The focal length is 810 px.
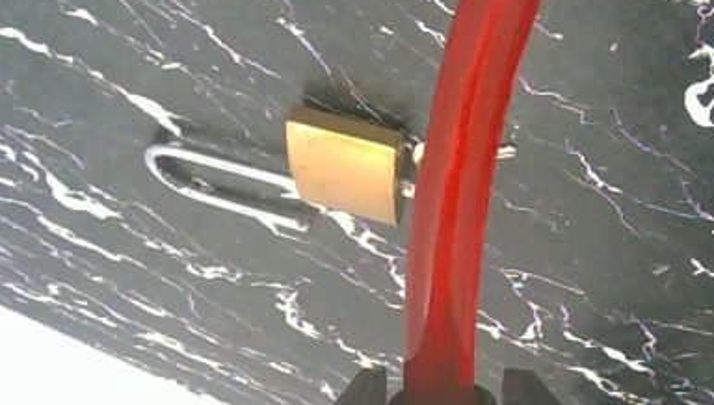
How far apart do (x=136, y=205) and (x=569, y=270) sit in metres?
0.235

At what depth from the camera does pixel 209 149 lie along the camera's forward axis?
379mm

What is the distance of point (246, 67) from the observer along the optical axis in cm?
32.3

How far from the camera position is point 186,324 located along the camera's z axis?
583mm

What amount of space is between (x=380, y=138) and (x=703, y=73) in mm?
121

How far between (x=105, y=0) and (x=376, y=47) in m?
0.106

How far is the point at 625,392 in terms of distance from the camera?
0.447m

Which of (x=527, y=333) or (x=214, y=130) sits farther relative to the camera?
(x=527, y=333)

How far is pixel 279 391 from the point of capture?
2.104 feet

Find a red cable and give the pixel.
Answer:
(471, 143)

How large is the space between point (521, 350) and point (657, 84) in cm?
22.5

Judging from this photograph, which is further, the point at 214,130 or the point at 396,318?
the point at 396,318

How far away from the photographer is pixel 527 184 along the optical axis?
0.322 meters

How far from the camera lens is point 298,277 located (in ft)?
1.508

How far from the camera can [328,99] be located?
1.058 ft

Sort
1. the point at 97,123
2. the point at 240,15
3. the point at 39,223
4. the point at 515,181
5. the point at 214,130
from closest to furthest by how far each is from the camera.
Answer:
the point at 240,15 < the point at 515,181 < the point at 214,130 < the point at 97,123 < the point at 39,223

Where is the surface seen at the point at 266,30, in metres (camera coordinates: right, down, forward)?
(-0.031, -0.061, 0.302)

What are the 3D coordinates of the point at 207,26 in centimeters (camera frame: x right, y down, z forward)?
(-5.3, -6.4, 31.3)
